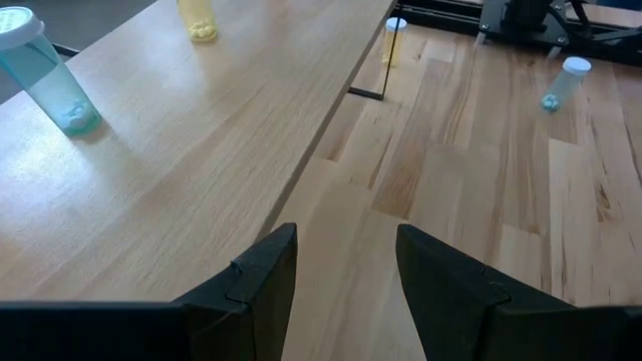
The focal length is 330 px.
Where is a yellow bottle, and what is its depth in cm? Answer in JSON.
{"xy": [198, 19], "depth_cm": 24.1}
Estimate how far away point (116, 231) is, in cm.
15.4
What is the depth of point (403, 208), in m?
0.33
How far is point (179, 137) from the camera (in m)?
0.19
